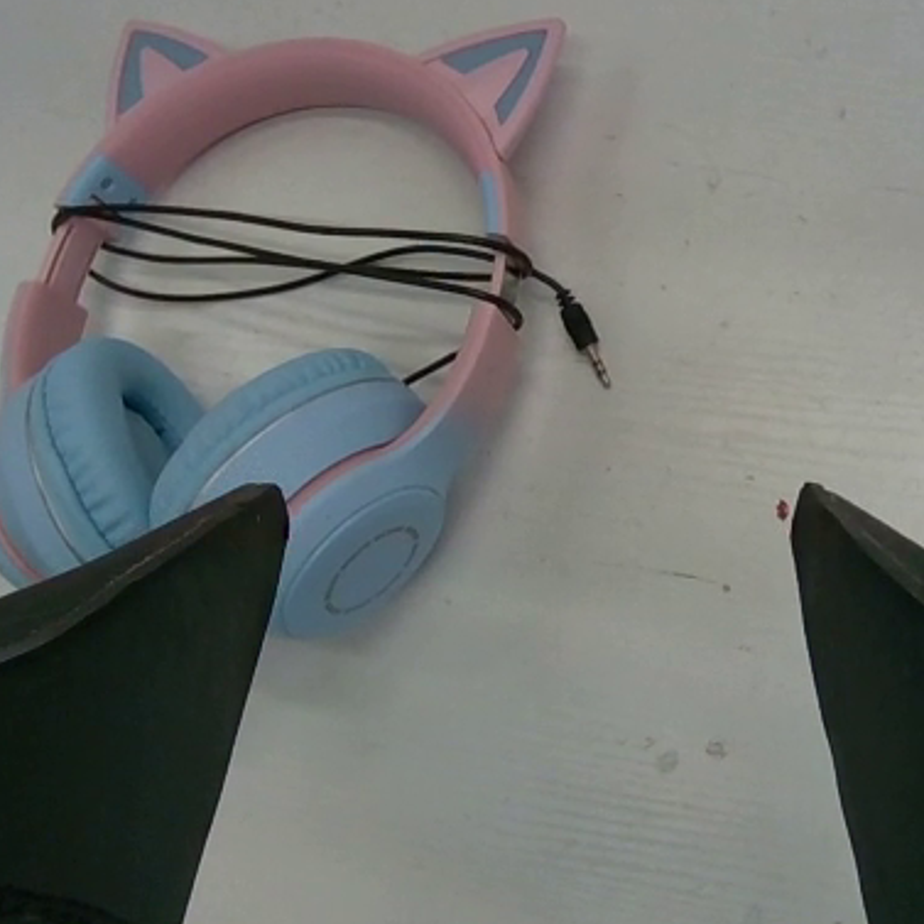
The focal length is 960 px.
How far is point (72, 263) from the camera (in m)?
0.343
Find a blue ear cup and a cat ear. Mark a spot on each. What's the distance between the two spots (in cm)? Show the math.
Blue ear cup: at (77, 447), depth ~ 26.5 cm
Cat ear: at (503, 67), depth ~ 31.6 cm
Gap across the image ~ 16.8 cm
Depth gap = 31.6 - 26.5 = 5.1 cm
Straight-line distance = sqrt(gap across the image**2 + depth gap**2) = sqrt(16.8**2 + 5.1**2) = 17.6 cm
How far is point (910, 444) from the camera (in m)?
0.293
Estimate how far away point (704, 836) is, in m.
0.287
